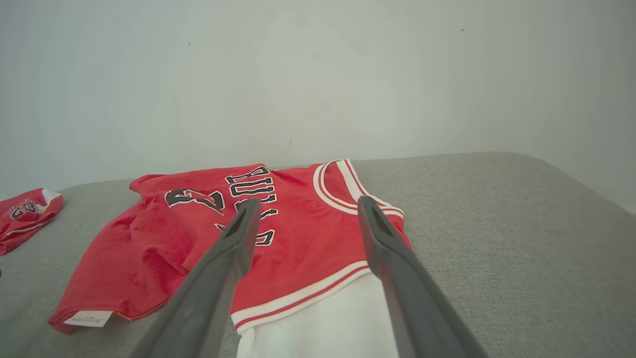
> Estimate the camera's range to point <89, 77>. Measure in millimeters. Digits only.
612
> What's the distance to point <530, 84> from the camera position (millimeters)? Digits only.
516
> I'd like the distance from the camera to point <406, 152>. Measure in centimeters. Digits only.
60.9
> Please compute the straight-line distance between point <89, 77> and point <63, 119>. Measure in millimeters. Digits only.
176
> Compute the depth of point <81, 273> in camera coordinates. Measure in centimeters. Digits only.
23.6
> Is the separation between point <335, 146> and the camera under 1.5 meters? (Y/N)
Y.
